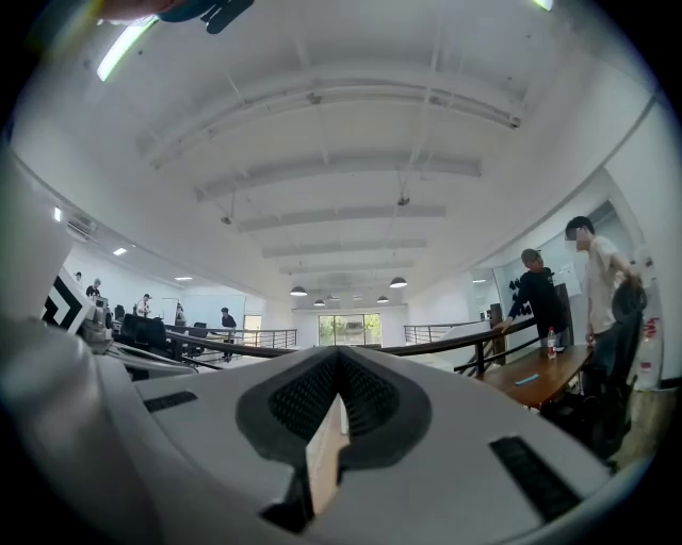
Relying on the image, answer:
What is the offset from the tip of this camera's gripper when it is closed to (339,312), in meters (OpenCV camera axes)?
(-0.176, 1.756, 6.450)

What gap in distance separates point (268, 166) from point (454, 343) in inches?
132.66

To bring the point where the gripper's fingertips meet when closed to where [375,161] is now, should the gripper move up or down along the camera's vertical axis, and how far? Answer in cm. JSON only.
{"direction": "up", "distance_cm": 183.2}

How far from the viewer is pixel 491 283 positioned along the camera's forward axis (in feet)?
11.65

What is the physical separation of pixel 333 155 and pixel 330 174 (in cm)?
29.2

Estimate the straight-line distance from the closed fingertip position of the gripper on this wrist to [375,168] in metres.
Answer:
2.82

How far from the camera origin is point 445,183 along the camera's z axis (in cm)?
262.3

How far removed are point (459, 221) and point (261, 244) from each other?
210.38 inches

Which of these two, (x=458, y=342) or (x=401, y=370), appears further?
(x=458, y=342)

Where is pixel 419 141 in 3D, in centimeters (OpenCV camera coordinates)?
(113.8, -193.7, 190.3)

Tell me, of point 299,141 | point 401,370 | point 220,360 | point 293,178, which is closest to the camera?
point 401,370

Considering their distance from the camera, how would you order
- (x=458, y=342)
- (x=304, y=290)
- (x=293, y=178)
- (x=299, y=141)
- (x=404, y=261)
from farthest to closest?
(x=404, y=261)
(x=304, y=290)
(x=293, y=178)
(x=299, y=141)
(x=458, y=342)

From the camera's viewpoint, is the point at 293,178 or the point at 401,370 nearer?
the point at 401,370

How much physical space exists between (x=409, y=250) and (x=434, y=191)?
222.6 cm

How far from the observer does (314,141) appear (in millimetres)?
1968

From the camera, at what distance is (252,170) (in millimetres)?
2313

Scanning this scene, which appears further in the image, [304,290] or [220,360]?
[304,290]

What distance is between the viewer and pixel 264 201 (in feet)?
10.09

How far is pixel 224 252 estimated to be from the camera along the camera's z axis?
3.79 metres

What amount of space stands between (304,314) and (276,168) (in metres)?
5.70

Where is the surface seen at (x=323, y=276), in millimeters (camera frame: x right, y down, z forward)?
(-776, 267, 6053)

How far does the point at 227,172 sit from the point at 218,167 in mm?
181

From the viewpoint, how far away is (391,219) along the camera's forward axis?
3735 millimetres

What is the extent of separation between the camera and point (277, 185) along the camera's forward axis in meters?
2.72

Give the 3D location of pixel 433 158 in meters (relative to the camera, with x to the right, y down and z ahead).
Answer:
(1.493, -1.862, 2.159)

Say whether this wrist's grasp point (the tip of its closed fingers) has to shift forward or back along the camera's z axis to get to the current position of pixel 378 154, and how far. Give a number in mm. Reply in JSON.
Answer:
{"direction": "forward", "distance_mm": 2106}

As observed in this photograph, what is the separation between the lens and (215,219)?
10.257 ft
